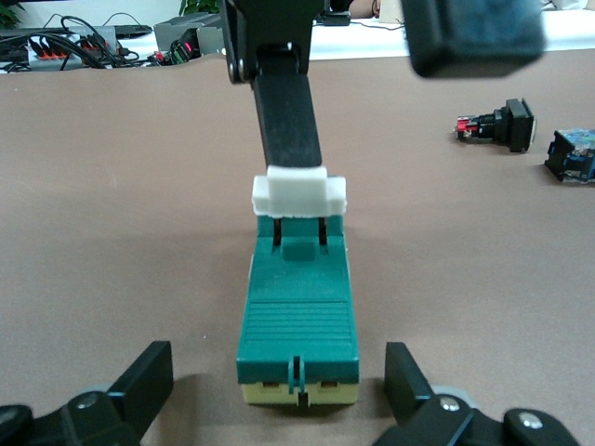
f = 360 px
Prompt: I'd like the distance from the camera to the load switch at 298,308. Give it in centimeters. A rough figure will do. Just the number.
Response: 14

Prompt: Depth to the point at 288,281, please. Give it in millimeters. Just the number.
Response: 152

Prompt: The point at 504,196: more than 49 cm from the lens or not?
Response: no

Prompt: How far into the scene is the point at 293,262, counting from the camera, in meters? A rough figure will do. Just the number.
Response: 0.16

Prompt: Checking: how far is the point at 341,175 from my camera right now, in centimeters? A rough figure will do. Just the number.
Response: 29

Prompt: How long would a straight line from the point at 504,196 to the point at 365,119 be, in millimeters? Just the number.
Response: 181

